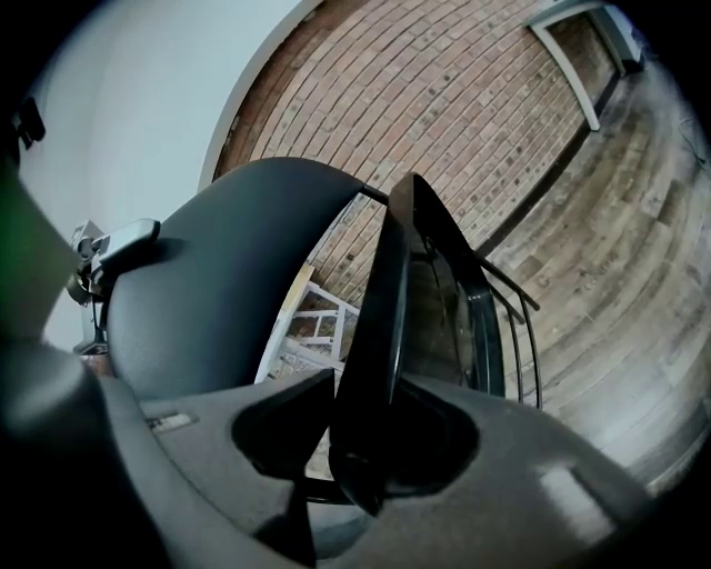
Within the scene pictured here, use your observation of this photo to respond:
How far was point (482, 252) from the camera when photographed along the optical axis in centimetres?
80.4

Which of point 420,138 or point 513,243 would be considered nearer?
point 420,138

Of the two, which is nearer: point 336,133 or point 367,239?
point 336,133

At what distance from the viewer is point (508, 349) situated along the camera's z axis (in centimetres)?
51.7

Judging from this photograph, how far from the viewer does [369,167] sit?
0.619 meters

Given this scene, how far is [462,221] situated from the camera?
730mm

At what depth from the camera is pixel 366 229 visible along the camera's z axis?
782mm

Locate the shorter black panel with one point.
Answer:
[380, 312]

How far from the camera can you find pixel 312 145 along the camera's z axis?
0.566 m

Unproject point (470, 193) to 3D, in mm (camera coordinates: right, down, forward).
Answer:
(523, -431, 649)

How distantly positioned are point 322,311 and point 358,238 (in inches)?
15.71

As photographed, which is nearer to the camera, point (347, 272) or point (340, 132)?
point (340, 132)

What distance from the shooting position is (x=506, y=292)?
24.93 inches

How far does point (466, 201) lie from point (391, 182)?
370 mm

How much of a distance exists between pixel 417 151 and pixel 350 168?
0.288 metres

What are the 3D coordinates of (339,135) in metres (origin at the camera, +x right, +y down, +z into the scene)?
(-0.078, -0.607, 0.543)

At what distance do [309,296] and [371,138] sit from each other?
2.946 ft

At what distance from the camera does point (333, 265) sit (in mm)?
900
